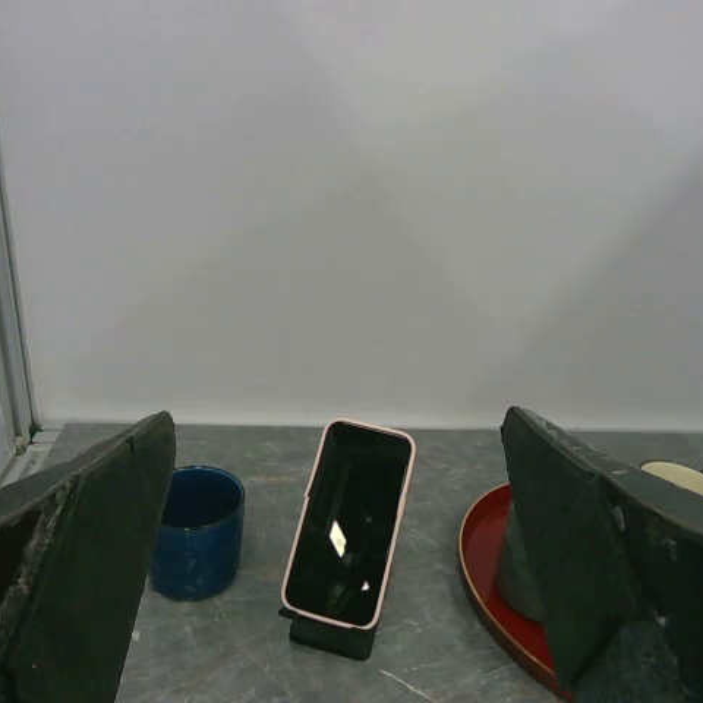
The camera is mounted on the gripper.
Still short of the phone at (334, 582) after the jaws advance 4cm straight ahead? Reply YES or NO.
YES.
